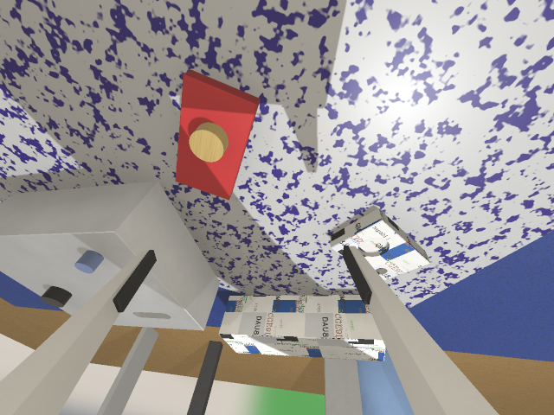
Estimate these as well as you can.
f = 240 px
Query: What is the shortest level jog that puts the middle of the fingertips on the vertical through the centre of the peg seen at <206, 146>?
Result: 2 in
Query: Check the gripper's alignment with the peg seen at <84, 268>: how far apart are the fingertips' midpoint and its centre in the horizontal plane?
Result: 4 in
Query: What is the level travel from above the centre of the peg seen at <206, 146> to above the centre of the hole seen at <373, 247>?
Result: 5 in
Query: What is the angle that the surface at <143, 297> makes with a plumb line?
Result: 90°
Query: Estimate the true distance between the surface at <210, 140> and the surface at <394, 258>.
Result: 6 in
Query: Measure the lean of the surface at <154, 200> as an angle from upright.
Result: 0°
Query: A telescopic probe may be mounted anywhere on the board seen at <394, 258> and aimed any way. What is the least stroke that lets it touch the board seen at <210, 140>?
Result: 3 in
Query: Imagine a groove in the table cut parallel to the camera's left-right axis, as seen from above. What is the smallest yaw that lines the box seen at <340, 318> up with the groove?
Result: 14°
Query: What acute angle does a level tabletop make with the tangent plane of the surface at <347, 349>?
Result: 0°
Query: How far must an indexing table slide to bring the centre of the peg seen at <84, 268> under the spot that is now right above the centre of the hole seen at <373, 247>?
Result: 7 in
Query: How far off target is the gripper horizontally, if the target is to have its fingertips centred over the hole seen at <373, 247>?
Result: 4 in
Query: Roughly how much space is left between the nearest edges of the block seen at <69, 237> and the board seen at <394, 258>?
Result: 5 in
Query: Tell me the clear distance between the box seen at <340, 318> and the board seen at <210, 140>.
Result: 6 in
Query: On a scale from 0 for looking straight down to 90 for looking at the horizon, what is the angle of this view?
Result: 42°
